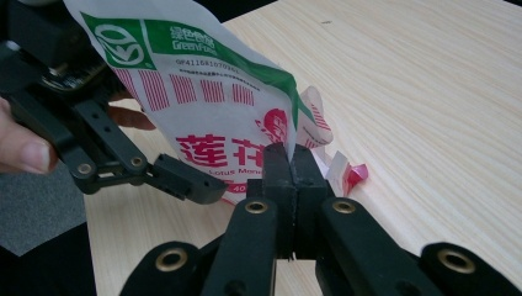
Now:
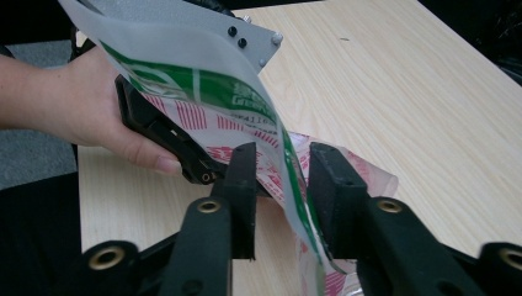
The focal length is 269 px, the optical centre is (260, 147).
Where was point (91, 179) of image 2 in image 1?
[99, 220]
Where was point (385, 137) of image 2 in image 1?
[390, 107]
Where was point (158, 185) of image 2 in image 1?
[161, 213]
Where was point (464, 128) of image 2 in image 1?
[481, 75]
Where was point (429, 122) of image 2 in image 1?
[437, 79]
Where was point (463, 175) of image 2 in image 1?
[492, 125]
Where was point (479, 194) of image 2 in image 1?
[517, 141]
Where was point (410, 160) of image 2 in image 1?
[424, 125]
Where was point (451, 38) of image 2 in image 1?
out of view
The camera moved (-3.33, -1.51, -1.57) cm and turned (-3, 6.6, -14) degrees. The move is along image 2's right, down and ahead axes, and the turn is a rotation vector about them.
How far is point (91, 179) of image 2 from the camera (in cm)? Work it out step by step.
Match in image 1: (99, 220)
Lens distortion: small
Corrected for the turn = (99, 220) rotated by (3, -6.6, 14) degrees = (43, 163)
Shift in x = 43 - 91 = -48 px
Pixels from centre = 43 - 260 = -217 px
Depth = (focal length * move right - pixels from centre * move ahead) / shift = (269 * (-3.33) - (-217) * (-1.57)) / (-48) = (-895.77 - 340.69) / (-48) = -1236.46 / (-48) = 25.8 cm
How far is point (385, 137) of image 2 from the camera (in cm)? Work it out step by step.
Match in image 1: (390, 107)
Lens distortion: small
Corrected for the turn = (390, 107) rotated by (3, -6.6, 14) degrees = (362, 123)
Shift in x = 362 - 385 = -23 px
Pixels from centre = 362 - 260 = 102 px
Depth = (focal length * move right - pixels from centre * move ahead) / shift = (269 * (-3.33) - 102 * (-1.57)) / (-23) = (-895.77 - (-160.14)) / (-23) = -735.63 / (-23) = 32.0 cm
